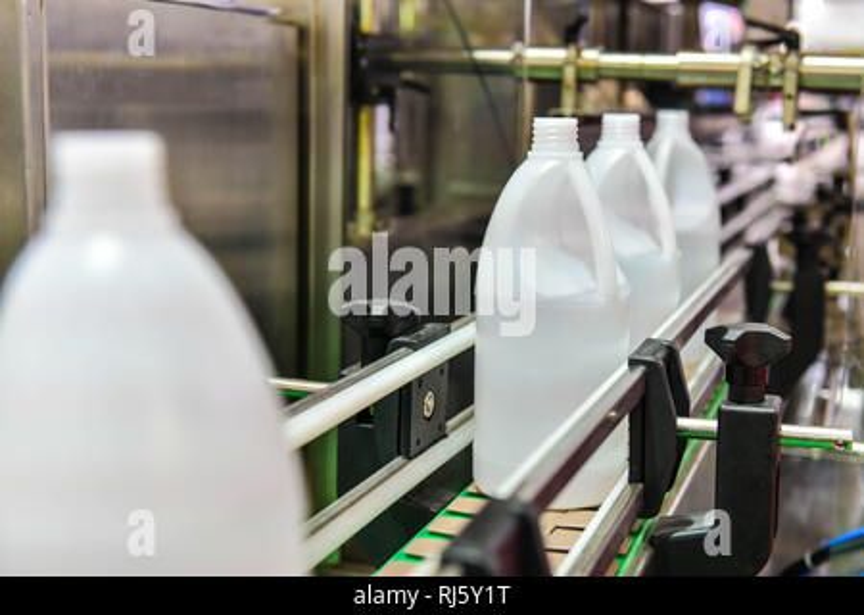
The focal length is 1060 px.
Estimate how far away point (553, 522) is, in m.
0.97
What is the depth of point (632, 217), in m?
1.32
